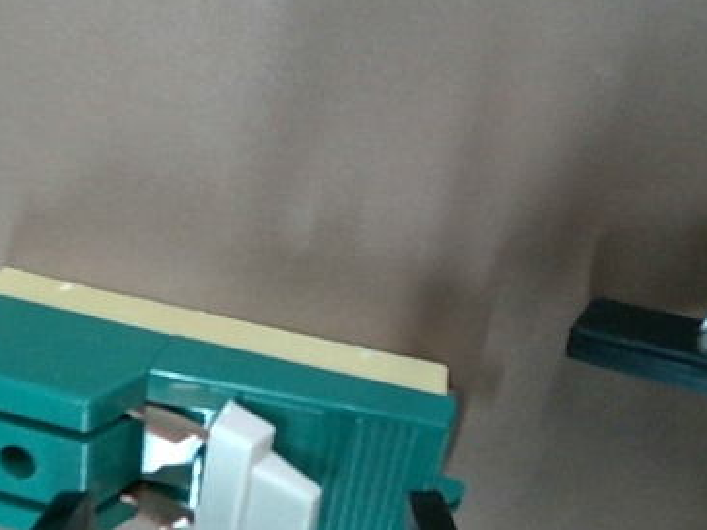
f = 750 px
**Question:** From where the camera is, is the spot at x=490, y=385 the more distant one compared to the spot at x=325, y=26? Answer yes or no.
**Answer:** yes

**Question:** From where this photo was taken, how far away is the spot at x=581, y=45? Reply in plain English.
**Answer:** I'd estimate 15.8 centimeters.

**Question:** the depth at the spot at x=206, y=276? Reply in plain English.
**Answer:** I'd say 18.6 centimeters.

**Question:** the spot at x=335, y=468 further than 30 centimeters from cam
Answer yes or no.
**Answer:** no

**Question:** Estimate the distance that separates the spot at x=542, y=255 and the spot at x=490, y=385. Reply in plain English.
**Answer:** Roughly 3.5 centimeters.

